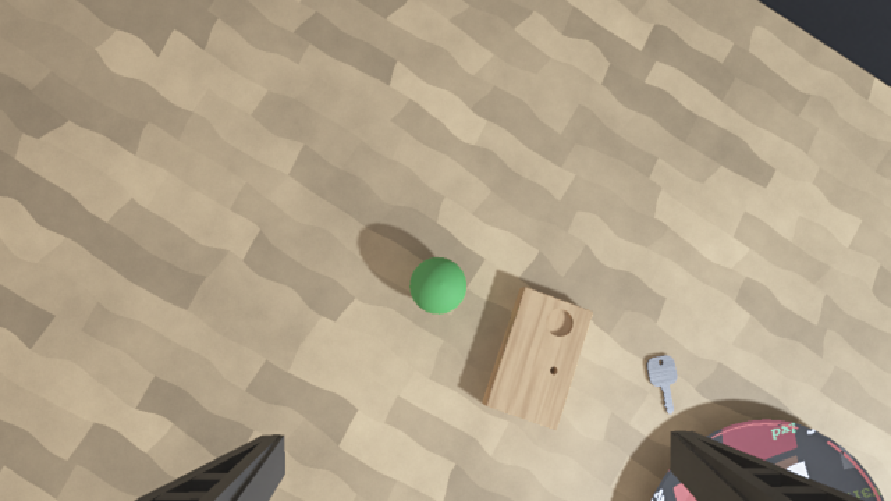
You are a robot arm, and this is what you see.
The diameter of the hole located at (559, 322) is 2.0 cm.
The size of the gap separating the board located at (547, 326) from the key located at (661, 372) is 5.6 cm.
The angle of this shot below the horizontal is 80°.
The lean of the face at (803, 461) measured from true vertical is 72°.
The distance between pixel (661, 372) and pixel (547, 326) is 9.6 cm.
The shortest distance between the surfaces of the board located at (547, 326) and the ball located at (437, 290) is 4.0 cm.
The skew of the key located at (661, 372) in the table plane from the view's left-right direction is 81°.
